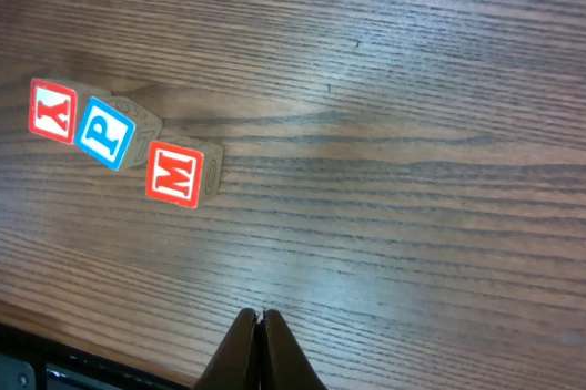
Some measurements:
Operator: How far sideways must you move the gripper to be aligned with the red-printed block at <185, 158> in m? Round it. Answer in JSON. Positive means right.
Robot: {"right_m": -0.04}
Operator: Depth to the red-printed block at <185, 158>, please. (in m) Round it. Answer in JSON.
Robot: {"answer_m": 0.18}
